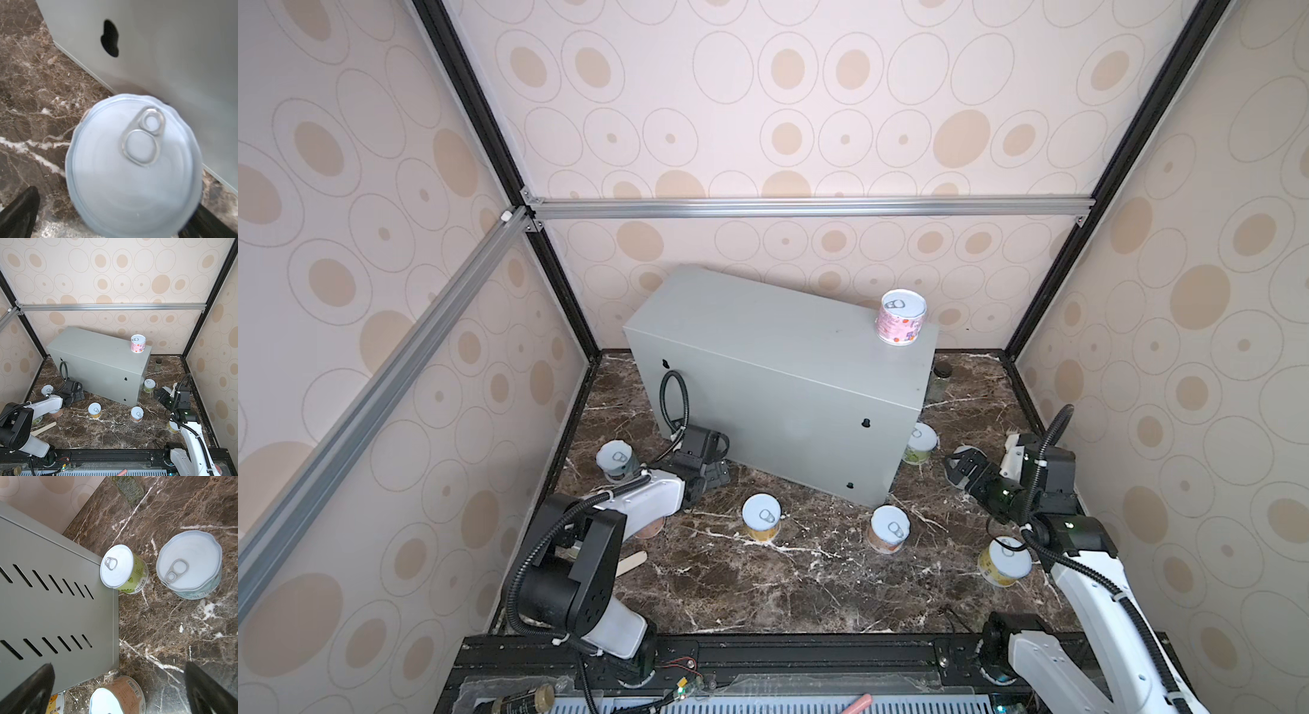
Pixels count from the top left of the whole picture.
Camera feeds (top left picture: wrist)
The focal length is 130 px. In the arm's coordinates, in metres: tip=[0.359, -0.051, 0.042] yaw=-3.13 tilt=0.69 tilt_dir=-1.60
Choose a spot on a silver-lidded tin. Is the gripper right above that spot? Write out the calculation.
Silver-lidded tin: at (133, 165)
Spot straight below the gripper: (103, 196)
Error right in the picture: about 0.016 m
Error up in the picture: about 0.022 m
Picture right, in the arm's axes = (cos(yaw), sin(yaw)) = (cos(-3.13), sin(-3.13)) = (-1.000, -0.012)
Picture up, in the arm's axes = (-sin(yaw), cos(yaw)) = (0.012, -1.000)
Move = error right * picture right + error up * picture up = 0.016 * (-1.000, -0.012) + 0.022 * (0.012, -1.000) = (-0.016, -0.022) m
New position = tip + move = (0.359, -0.051) + (-0.016, -0.022) = (0.343, -0.073) m
Length of the move = sqrt((-0.016)^2 + (-0.022)^2) = 0.027 m
Lined up (within 0.02 m)? 0.027 >= 0.02, so no
